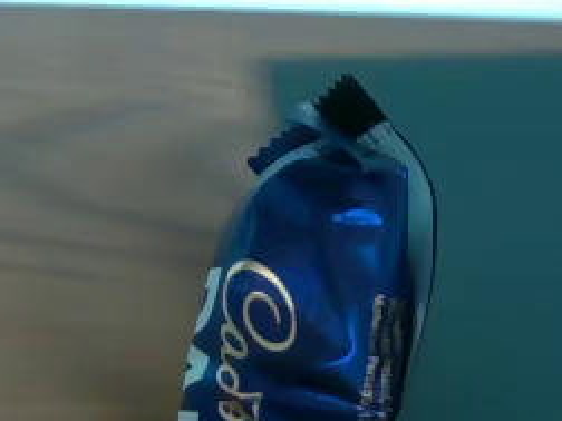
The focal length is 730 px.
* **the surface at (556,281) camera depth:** 28.6 centimeters
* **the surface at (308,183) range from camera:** 8.9 centimeters
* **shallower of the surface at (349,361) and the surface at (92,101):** the surface at (349,361)
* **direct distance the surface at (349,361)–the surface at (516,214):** 24.1 centimeters
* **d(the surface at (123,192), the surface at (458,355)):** 15.0 centimeters
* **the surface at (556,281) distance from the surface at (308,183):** 22.5 centimeters
